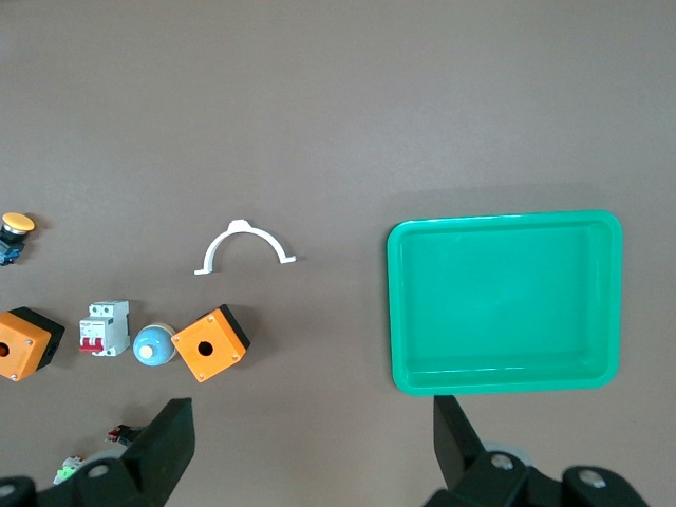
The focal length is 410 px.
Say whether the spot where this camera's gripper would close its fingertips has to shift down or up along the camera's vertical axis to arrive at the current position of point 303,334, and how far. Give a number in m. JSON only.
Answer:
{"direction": "down", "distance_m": 0.063}

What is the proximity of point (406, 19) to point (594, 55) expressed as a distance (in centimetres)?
26.8

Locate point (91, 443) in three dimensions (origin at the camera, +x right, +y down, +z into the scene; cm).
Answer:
(-41.2, 31.1, 66.8)

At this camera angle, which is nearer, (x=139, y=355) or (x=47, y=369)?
(x=139, y=355)

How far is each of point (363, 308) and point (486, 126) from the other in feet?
1.054

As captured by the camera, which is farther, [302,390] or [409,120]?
[302,390]

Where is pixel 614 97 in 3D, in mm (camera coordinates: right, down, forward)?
(388, -223, 574)

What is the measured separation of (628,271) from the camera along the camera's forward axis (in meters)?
0.605

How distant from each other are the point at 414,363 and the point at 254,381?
0.833 feet

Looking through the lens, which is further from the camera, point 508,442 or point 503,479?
point 508,442

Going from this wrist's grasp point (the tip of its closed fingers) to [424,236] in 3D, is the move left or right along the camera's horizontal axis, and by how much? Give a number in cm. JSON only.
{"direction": "right", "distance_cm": 13.5}

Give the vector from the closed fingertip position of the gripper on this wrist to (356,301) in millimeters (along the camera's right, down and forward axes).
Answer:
(35, 11, 460)

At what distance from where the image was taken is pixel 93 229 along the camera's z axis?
2.041 ft

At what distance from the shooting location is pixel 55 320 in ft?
2.109

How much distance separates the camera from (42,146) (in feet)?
1.993

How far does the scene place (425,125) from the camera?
58.7 cm

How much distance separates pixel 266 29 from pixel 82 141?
319mm

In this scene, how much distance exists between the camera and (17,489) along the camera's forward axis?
9.6 cm

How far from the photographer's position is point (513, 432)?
64.3 cm

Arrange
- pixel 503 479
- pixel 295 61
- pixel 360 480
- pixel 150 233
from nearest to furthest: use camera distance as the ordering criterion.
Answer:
pixel 503 479
pixel 295 61
pixel 150 233
pixel 360 480

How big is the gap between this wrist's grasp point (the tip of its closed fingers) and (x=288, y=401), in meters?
0.520

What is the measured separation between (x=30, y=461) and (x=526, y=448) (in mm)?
815

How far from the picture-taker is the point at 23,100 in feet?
1.968

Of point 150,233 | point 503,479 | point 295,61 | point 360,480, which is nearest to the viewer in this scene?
point 503,479

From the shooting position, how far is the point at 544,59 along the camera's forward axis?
570 millimetres

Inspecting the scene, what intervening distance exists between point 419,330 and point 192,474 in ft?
1.459

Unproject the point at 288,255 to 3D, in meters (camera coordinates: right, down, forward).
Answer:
(-0.078, 0.000, 0.618)
